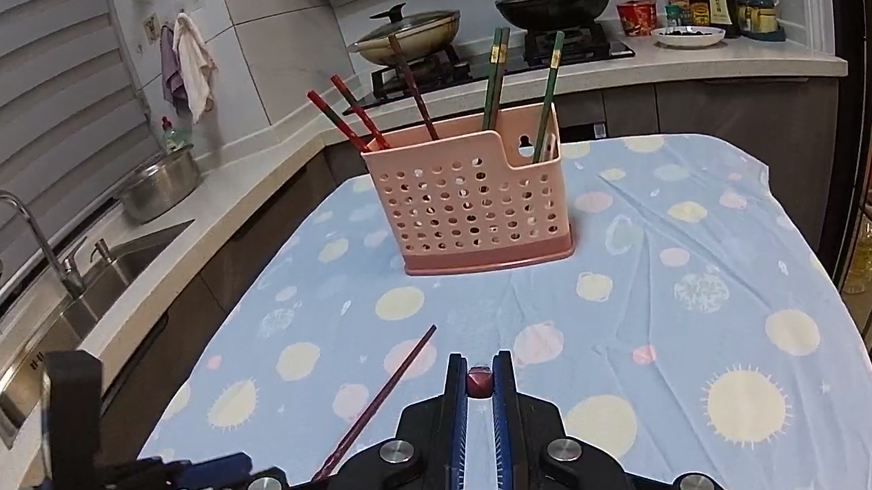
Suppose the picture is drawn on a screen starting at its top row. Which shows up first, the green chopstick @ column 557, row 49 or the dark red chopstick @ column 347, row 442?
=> The green chopstick.
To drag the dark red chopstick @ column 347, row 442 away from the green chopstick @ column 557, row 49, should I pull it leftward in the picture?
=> Yes.
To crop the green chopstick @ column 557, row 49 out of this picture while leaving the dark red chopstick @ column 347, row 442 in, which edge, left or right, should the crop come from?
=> Right.
